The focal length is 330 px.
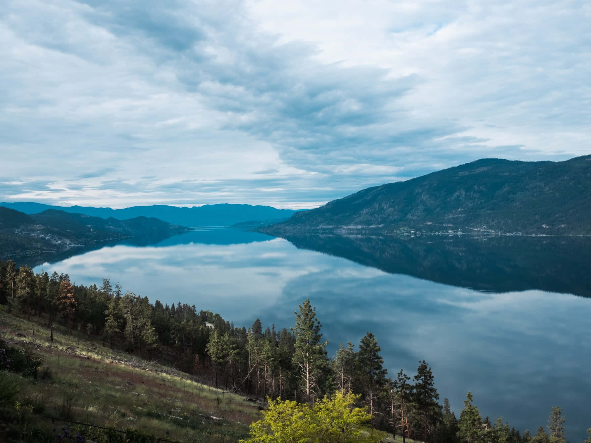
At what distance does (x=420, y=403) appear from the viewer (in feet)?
142

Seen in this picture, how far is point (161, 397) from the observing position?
25.0 metres

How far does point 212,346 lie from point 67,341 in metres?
24.9

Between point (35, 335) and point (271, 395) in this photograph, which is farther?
point (271, 395)

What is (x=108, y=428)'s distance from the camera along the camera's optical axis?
11327 millimetres

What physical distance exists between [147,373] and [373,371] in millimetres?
31842

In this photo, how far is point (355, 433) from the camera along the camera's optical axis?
1606cm

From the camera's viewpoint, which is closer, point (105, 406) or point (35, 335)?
point (105, 406)

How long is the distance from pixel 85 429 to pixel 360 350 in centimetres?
4554

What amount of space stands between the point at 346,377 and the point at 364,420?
1312 inches

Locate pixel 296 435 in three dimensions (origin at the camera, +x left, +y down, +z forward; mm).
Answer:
(-52, 9874, 15204)

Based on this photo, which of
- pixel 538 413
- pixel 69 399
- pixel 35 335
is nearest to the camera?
pixel 69 399

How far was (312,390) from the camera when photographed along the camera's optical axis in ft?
143

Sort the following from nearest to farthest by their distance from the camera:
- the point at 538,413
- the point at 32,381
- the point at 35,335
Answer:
the point at 32,381, the point at 35,335, the point at 538,413

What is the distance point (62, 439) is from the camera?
919cm

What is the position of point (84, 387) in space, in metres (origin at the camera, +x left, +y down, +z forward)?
(12.67, 9.96, 19.63)

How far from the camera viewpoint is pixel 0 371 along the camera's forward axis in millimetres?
14939

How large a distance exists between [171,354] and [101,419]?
72.1 metres

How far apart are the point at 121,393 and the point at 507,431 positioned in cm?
5675

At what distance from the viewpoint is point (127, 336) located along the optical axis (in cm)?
6803

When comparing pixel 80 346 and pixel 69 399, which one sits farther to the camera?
pixel 80 346

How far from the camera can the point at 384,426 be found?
55.9 m

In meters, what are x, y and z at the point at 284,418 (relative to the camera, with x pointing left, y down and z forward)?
(0.56, 9.96, 16.65)
